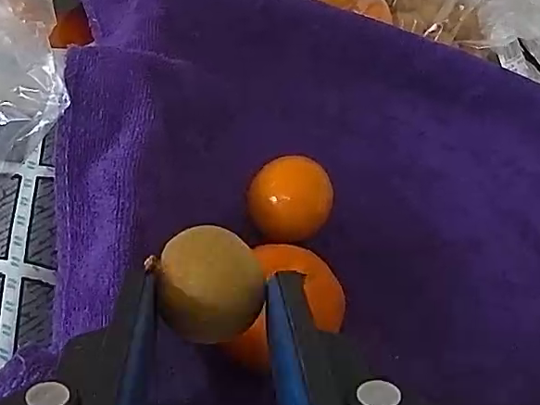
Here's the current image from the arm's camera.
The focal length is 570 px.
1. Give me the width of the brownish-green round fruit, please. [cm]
Best guess: 2.2 centimetres.
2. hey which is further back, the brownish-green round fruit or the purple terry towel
That's the purple terry towel.
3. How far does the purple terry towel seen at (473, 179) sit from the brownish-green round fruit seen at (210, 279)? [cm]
My estimate is 21.6 centimetres.
